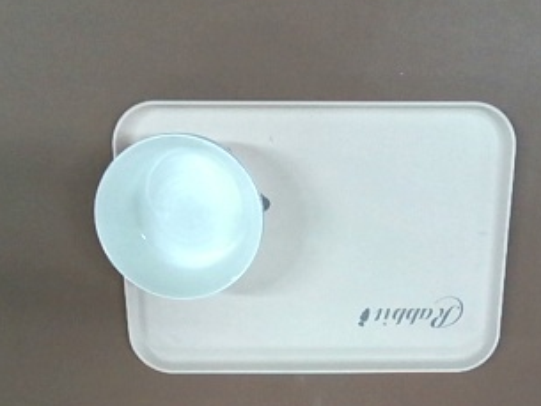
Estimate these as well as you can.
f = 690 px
tray in frame	yep
